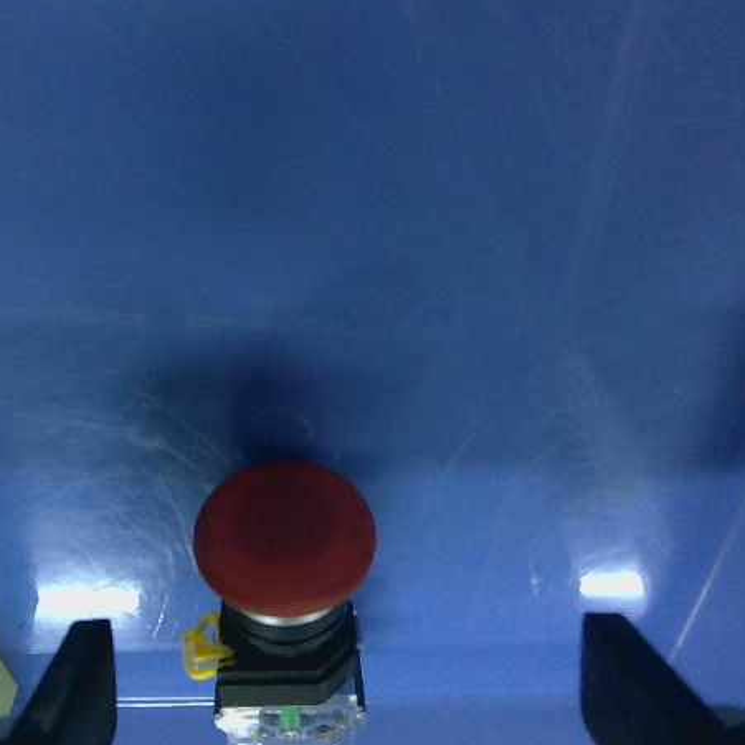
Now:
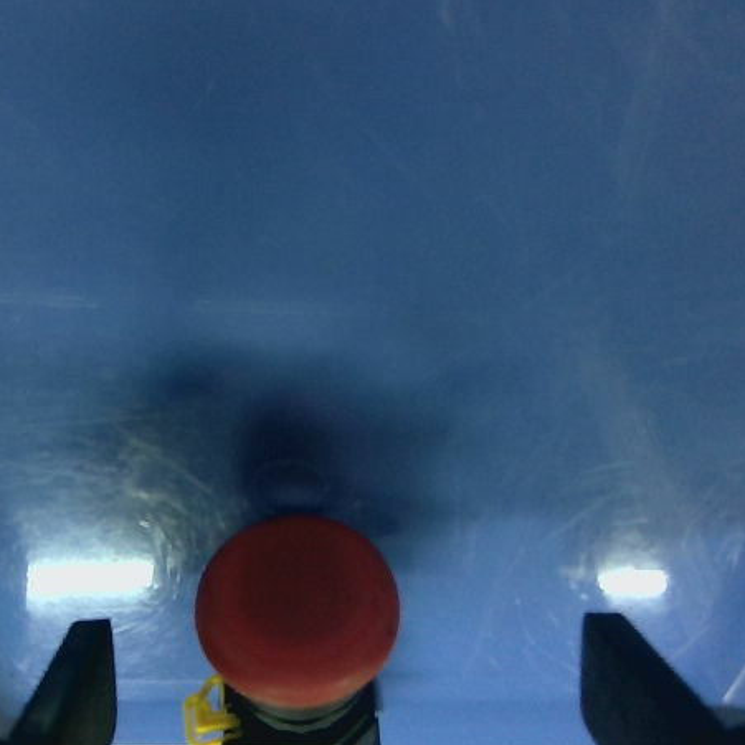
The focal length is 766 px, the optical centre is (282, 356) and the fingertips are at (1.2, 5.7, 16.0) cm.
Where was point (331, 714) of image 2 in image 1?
[315, 636]
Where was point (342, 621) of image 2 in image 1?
[325, 545]
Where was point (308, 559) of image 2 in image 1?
[295, 495]
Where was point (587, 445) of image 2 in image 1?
[547, 403]
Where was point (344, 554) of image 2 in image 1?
[327, 491]
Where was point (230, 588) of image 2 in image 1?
[225, 520]
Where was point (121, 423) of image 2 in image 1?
[125, 377]
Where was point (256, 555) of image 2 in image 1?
[249, 492]
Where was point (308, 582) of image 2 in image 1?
[295, 513]
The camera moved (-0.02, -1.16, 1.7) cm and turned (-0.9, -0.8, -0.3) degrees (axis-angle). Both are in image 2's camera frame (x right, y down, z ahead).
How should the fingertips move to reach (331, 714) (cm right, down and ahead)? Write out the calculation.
Match in image 1: (315, 636)
Lens distortion: small
Without the rotation = (315, 636) rotated by (0.9, 0.8, 0.3) degrees = (324, 623)
Disparity in y = 623 - 714 = -91 px
Pixels from centre = 623 - 356 = 267 px
Depth = (focal length * move down - pixels from centre * move ahead) / disparity = (766 * (-1.16) - 267 * 1.7) / (-91) = (-888.56 - 453.9) / (-91) = -1342.46 / (-91) = 14.8 cm
Right of the camera = (x - centre x) * depth / focal length = (331 - 282) * 14.8 / 766 = 0.9 cm
Down from the camera = (y - centre y) * depth / focal length = (714 - 356) * 14.8 / 766 = 6.9 cm
Offset = (right, down, depth) - fingertips = (0.9, 6.9, 14.8) - (1.2, 5.7, 16.0) = (-0.3, 1.2, -1.2) cm
Between the fingers? yes
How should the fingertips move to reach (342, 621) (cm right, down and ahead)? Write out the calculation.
Match in image 1: (325, 545)
Lens distortion: small
Without the rotation = (325, 545) rotated by (0.9, 0.8, 0.3) degrees = (335, 533)
Disparity in y = 533 - 621 = -88 px
Pixels from centre = 533 - 356 = 177 px
Depth = (focal length * move down - pixels from centre * move ahead) / disparity = (766 * (-1.16) - 177 * 1.7) / (-88) = (-888.56 - 300.9) / (-88) = -1189.46 / (-88) = 13.5 cm
Right of the camera = (x - centre x) * depth / focal length = (342 - 282) * 13.5 / 766 = 1.1 cm
Down from the camera = (y - centre y) * depth / focal length = (621 - 356) * 13.5 / 766 = 4.7 cm
Offset = (right, down, depth) - fingertips = (1.1, 4.7, 13.5) - (1.2, 5.7, 16.0) = (-0.1, -1.0, -2.5) cm
Between the fingers? maybe
